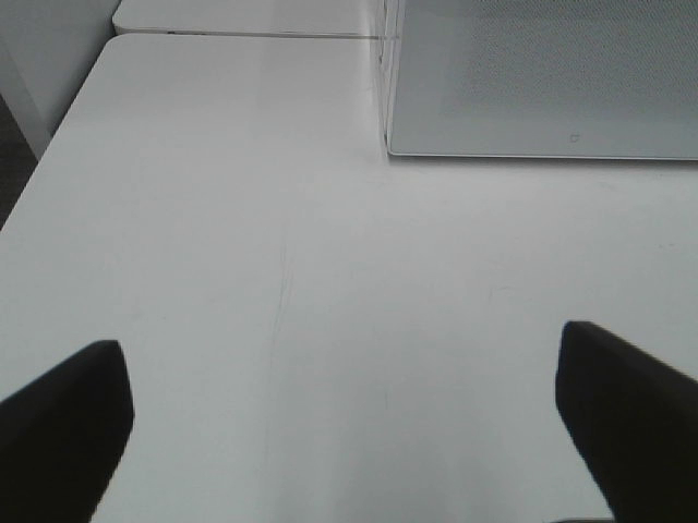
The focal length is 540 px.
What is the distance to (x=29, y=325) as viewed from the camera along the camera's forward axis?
1.379ft

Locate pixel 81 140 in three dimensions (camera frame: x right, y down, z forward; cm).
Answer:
(-28.5, -10.5, 58.3)

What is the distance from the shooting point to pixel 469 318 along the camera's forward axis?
422 millimetres

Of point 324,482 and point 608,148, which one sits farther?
point 608,148

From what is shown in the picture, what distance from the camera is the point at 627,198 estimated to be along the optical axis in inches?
20.19

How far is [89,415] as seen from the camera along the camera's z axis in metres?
0.103

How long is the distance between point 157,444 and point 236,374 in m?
0.067

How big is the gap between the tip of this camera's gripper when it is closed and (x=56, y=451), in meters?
0.057

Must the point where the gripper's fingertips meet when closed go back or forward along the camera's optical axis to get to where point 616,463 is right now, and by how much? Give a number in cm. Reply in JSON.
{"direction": "back", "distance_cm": 2.0}

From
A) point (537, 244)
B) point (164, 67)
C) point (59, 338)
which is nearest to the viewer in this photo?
point (59, 338)

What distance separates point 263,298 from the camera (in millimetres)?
436

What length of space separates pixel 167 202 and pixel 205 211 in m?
0.041

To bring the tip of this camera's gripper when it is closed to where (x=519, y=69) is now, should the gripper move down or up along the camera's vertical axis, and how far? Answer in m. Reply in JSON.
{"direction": "up", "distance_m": 0.175}

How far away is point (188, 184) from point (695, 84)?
0.473 meters

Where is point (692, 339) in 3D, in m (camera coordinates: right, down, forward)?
(0.260, 0.077, 0.409)

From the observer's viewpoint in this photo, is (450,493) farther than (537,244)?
No

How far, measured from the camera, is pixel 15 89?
0.590 meters

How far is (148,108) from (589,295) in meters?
0.502

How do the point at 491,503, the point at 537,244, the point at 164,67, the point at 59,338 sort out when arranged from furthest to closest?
the point at 164,67
the point at 537,244
the point at 59,338
the point at 491,503

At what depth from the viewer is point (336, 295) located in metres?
0.437

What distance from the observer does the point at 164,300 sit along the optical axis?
435 mm

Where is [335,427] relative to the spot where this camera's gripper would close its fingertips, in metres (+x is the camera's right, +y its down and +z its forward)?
(-0.008, 0.096, 0.242)

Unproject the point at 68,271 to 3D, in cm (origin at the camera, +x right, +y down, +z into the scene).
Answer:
(-23.4, 2.9, 45.6)

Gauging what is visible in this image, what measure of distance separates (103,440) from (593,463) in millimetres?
98

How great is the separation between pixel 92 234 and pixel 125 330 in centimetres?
11.8

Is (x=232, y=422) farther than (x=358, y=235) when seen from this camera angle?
No

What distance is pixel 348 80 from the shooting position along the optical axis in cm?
66.5
